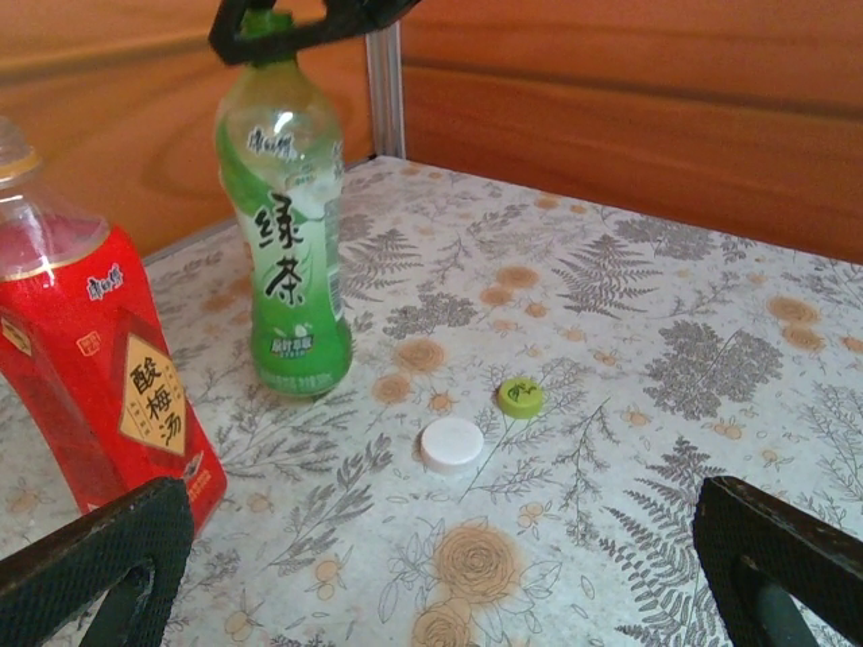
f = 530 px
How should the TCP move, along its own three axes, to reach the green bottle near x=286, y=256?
Left 8.6 centimetres, down 2.6 centimetres and forward 20.9 centimetres
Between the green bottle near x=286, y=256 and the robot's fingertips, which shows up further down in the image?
The robot's fingertips
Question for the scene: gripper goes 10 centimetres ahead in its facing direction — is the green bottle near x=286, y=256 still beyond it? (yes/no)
Yes
